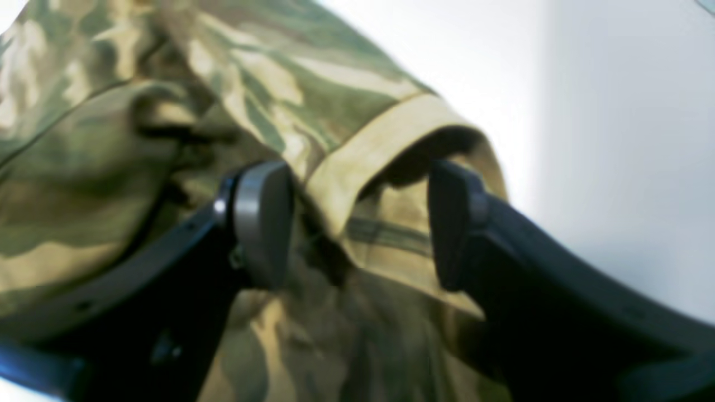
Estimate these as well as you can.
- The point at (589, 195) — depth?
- 13.9 cm
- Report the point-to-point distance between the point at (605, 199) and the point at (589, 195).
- 0.8 cm
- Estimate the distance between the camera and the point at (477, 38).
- 15.8 cm
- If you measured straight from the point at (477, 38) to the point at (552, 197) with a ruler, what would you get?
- 8.9 cm
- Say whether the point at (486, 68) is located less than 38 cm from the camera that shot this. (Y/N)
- Y
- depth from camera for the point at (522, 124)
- 14.7 cm
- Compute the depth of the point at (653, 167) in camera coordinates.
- 14.4 cm
